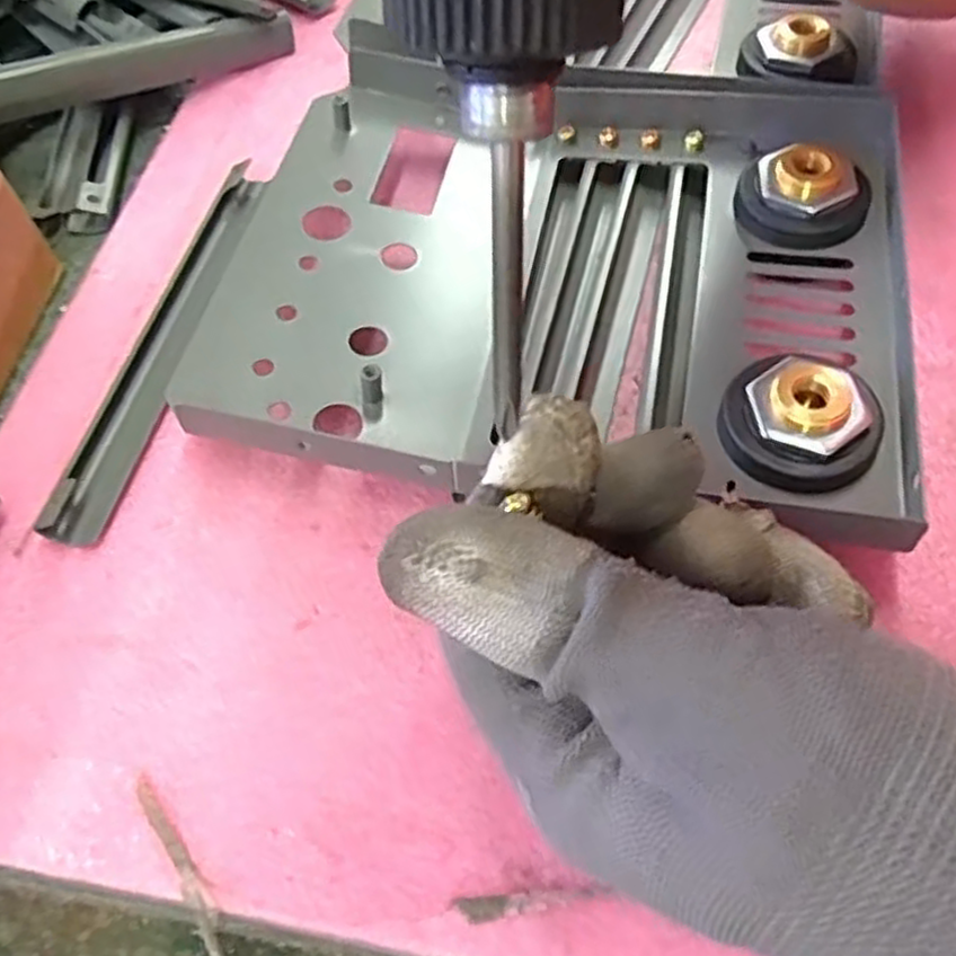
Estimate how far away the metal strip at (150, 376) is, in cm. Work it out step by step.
Endpoints: (263, 183), (60, 543)
Physical size ≈ 12.8 cm
Apparent size = √((263 − 60)² + (543 − 183)²) = 413 px
Focal length ≈ 840 px
Depth = focal length × physical size / apparent size = 840 × 12.8 / 413 = 26.0 cm
